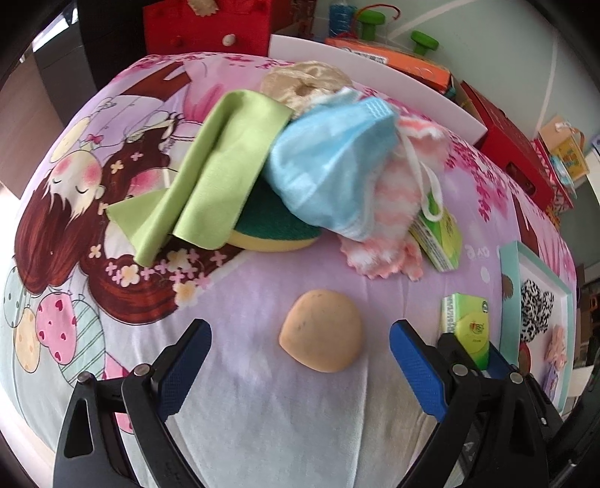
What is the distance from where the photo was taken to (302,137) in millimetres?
103

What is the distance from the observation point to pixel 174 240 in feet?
0.47

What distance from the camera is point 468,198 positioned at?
8.65 inches

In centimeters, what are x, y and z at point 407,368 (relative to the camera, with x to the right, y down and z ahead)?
(4.9, 5.0, 8.8)

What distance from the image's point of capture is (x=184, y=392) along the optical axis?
7.4cm

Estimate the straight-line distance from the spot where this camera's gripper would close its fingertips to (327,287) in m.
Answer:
0.03

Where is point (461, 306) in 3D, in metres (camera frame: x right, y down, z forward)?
(0.122, 0.036, 0.140)

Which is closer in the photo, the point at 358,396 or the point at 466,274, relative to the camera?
the point at 358,396

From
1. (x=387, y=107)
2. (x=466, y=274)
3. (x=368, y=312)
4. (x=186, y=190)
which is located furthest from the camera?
(x=466, y=274)

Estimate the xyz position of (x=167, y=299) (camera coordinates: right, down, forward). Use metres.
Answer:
(-0.084, 0.026, 0.127)

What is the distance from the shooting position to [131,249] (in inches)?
5.22

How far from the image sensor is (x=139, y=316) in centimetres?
12.0

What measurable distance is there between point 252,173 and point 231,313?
0.268 feet

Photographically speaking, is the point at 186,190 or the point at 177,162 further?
the point at 177,162

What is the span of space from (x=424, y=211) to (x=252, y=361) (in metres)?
0.15

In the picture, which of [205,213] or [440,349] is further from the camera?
[440,349]

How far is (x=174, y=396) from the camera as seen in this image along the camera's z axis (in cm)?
6.6

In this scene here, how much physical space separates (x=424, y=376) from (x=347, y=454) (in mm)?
99

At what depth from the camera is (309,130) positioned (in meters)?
0.10

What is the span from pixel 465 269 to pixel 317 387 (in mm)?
174

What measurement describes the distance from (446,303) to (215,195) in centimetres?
17.7

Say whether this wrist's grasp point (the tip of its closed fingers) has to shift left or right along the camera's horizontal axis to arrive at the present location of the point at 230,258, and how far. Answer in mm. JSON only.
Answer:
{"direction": "left", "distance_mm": 44}

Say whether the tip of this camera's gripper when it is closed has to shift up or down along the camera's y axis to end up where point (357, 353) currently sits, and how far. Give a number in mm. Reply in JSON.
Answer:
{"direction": "down", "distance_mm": 23}

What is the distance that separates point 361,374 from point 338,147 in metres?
0.14

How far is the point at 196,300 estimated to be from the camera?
131 millimetres

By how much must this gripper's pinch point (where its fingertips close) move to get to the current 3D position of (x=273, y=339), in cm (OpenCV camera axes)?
(-1.5, 1.4, 0.2)

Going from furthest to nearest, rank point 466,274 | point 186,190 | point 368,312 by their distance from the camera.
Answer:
point 466,274, point 368,312, point 186,190
